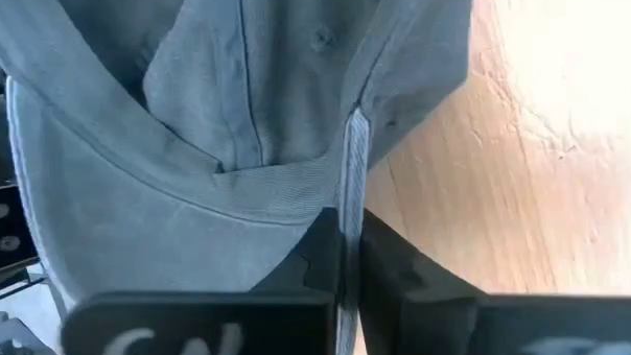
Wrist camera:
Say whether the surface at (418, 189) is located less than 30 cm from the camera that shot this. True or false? True.
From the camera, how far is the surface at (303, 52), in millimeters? 128 mm.
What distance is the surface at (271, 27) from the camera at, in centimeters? 12.6 cm.
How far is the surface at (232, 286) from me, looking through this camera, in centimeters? 15.0 cm.
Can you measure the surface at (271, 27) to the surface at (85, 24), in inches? 3.4 in.
